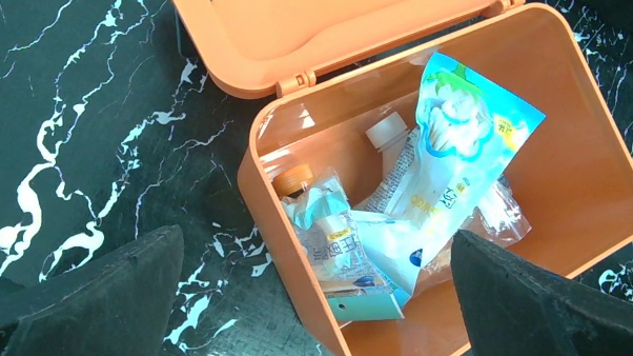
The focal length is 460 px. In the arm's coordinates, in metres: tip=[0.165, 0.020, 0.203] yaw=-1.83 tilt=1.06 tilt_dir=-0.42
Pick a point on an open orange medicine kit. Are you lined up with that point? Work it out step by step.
Open orange medicine kit: at (572, 126)
Where the gripper would land, going straight down: (245, 249)
Offset right in the picture ≈ 0.204 m
Offset up in the picture ≈ 0.080 m
Picture right, in the arm's axes = (cos(yaw), sin(yaw)) = (cos(-1.83), sin(-1.83)) = (-0.256, -0.967)
Picture up, in the arm's axes = (-sin(yaw), cos(yaw)) = (0.967, -0.256)
Move = offset right · picture right + offset up · picture up = 0.204 · (-0.256, -0.967) + 0.080 · (0.967, -0.256) = (0.025, -0.218) m
Target = tip + move = (0.165, 0.020) + (0.025, -0.218) = (0.190, -0.198) m
Length of the move = √(0.025² + (-0.218)²) = 0.219 m
Lined up (within 0.02 m)? 0.219 ≥ 0.02, so no
